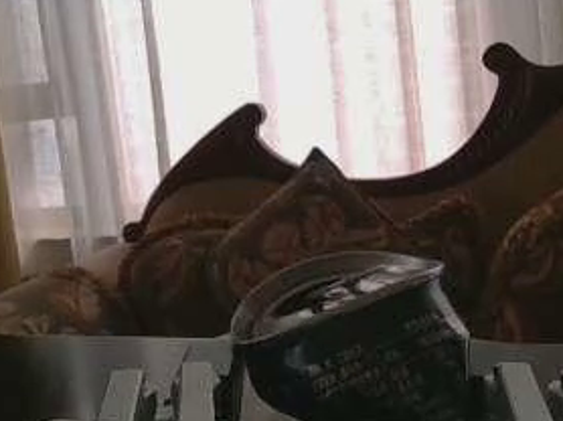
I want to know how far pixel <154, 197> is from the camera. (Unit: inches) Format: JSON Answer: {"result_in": 72.2}
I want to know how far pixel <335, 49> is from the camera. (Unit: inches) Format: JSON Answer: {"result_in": 89.3}
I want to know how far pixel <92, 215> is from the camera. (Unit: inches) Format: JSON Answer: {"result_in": 104.0}
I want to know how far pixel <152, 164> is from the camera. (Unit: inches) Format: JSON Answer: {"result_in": 99.6}
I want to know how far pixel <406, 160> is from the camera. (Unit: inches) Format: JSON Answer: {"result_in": 88.4}
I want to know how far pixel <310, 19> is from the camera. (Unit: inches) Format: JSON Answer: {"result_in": 89.6}
